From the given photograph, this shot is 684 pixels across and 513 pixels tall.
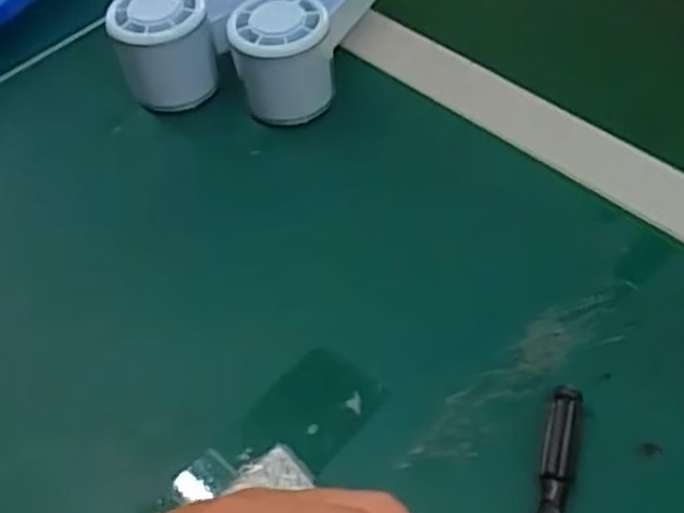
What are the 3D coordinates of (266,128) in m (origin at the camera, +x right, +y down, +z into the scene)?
(-0.044, -0.076, 0.466)

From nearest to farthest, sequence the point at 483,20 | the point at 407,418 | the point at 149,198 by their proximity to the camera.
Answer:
the point at 407,418 < the point at 149,198 < the point at 483,20

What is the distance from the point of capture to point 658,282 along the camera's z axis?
38.2 centimetres

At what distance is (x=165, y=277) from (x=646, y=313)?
28.6 cm

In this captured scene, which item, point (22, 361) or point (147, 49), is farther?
point (22, 361)

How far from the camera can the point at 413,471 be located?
1.094ft

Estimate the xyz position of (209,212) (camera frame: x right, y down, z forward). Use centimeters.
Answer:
(-8.1, -2.7, 48.6)

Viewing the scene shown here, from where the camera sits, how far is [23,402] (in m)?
0.506

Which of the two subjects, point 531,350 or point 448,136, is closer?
point 531,350

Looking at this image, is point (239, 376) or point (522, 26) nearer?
point (239, 376)

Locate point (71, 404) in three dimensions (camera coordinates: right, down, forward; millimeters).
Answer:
(-171, 94, 507)

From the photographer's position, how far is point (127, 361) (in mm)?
507

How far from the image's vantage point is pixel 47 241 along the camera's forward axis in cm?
49.3

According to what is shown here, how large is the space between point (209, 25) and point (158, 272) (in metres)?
0.155

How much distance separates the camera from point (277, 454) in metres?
0.341

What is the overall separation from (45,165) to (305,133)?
0.535 feet

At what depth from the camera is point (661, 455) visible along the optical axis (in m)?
0.332

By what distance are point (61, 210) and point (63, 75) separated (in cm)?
9.4

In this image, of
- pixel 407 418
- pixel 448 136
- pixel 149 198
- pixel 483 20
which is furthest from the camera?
pixel 483 20

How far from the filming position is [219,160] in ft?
1.559

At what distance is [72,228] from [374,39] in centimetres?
22.4

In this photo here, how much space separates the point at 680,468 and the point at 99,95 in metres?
0.391

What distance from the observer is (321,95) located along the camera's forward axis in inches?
17.90
